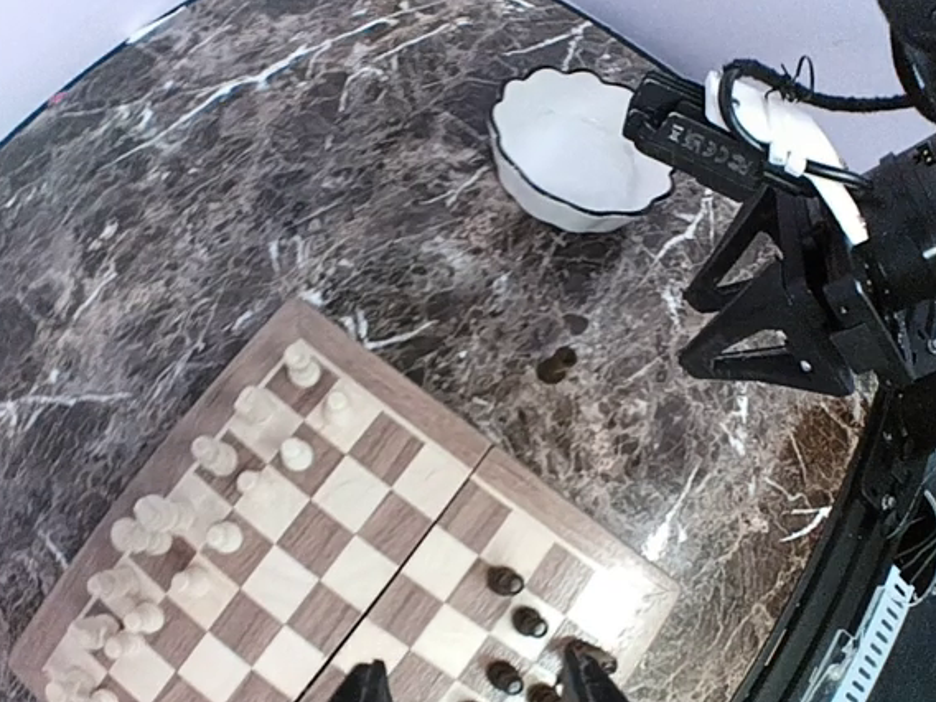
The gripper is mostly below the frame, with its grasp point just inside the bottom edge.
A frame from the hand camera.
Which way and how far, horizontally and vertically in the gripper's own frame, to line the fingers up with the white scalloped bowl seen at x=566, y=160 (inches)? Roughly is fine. 3 in to the right, 3 in up.
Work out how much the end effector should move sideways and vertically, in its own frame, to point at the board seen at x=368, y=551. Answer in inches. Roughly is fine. 2 in to the left, 4 in down.
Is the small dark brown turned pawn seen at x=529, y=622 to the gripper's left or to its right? Right.
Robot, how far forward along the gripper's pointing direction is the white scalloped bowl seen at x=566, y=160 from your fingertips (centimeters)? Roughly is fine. 37 cm.
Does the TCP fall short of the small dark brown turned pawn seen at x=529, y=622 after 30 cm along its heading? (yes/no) No.
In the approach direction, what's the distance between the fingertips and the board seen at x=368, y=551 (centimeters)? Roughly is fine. 16 cm.
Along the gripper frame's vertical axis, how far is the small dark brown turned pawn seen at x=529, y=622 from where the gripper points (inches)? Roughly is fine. 5 in down.
